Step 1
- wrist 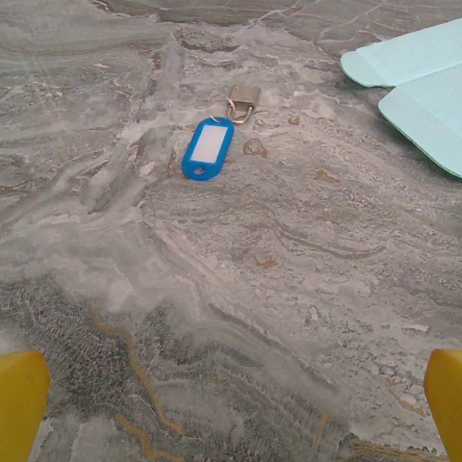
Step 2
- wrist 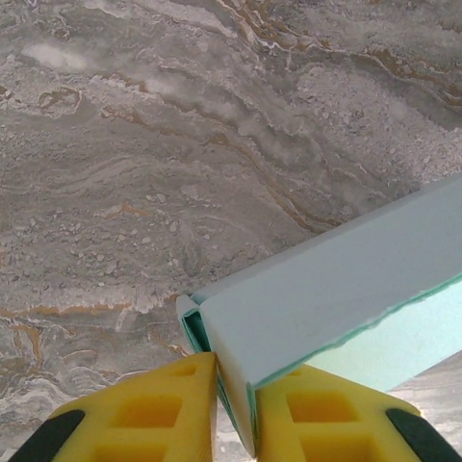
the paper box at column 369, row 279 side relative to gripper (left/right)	right
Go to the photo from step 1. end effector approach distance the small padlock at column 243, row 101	18.2cm
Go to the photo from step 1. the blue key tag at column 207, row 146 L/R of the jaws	left
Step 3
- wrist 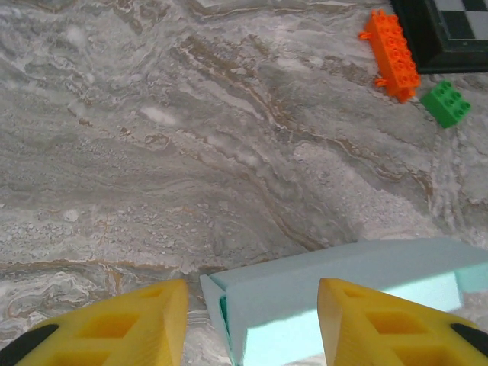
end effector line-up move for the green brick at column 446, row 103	22.5cm to the right; 0.8cm up
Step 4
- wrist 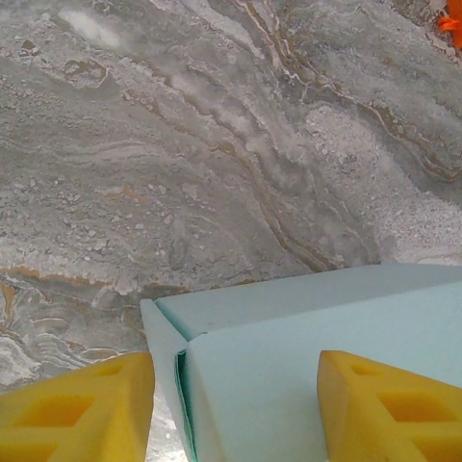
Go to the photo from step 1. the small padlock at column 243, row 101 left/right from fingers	0.6cm to the right
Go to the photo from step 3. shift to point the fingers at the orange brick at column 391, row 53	16.1cm to the right; 5.9cm up
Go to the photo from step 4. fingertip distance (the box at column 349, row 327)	4.3cm
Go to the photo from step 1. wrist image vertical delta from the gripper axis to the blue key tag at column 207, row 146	2.3cm up
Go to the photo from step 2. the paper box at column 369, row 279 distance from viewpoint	8.3cm
